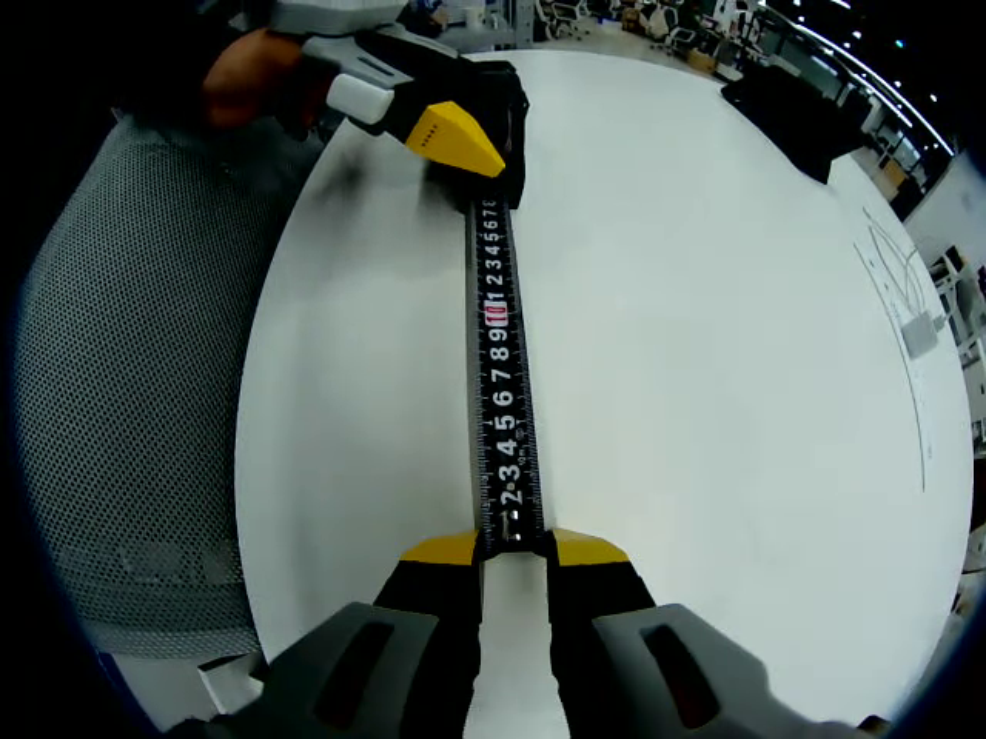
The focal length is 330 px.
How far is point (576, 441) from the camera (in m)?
0.136
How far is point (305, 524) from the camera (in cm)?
12.6
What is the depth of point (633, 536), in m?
0.121
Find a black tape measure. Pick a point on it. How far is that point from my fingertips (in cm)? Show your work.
Where the fingertips would meet: at (515, 528), depth: about 12.5 cm
Black tape measure: at (509, 481), depth: about 11.9 cm
Forward = object depth - fingertip depth = 11.9 - 12.5 = -0.6 cm
Right of the fingertips: about -0.3 cm
Down from the fingertips: about -2.3 cm
Distance = sqrt(forward^2 + right^2 + down^2) = sqrt((-0.6)^2 + (-0.3)^2 + (-2.3)^2) = 2.4 cm
